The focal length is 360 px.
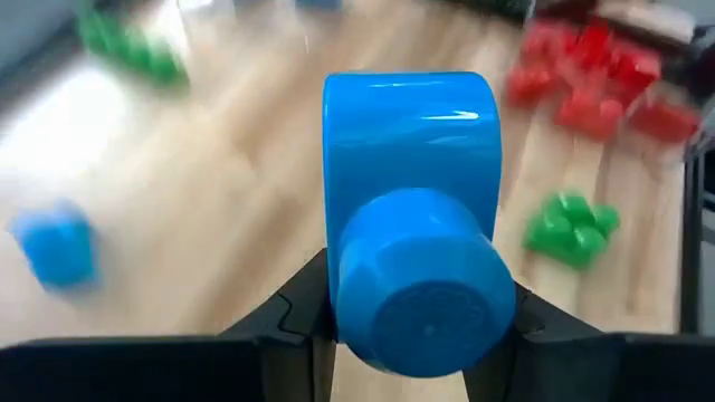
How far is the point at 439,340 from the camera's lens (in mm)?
60

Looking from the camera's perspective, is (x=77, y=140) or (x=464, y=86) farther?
(x=77, y=140)

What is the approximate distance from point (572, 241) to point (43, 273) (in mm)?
459

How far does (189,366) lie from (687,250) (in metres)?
0.50

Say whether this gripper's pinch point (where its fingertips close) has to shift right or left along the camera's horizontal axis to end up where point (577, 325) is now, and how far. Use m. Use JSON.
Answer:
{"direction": "right", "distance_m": 0.028}

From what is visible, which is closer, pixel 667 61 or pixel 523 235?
pixel 523 235

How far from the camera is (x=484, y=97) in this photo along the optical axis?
7.5 cm

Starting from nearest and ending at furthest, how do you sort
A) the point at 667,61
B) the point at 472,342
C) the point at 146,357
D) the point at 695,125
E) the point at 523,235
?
the point at 146,357 → the point at 472,342 → the point at 523,235 → the point at 695,125 → the point at 667,61

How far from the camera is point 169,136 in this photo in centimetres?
39.3

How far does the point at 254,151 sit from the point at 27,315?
0.792ft

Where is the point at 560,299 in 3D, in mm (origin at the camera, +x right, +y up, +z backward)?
(191, -91, -342)

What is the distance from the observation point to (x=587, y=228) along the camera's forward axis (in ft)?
1.11

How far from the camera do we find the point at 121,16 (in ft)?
1.55

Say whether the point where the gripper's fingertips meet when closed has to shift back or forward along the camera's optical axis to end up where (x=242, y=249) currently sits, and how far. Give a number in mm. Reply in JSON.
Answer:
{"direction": "forward", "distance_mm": 233}

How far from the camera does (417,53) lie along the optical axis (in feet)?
1.59

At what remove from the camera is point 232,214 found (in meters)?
0.36

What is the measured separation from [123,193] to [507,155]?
0.41m

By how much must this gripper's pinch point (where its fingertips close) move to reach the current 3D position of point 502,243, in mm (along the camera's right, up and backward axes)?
(134, -21, -256)

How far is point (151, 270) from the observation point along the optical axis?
0.33 m

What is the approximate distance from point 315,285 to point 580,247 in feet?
1.09

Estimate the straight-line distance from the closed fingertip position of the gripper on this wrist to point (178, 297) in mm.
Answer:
276

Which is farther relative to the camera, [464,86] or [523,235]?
[523,235]

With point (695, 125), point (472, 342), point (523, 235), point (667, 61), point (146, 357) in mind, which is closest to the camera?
point (146, 357)

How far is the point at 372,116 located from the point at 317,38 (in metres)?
0.46

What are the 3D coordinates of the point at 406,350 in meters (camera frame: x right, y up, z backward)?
(0.008, -0.025, -0.061)

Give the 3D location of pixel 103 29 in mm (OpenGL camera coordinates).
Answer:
(-295, 201, -411)

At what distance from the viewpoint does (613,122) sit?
41.3 centimetres
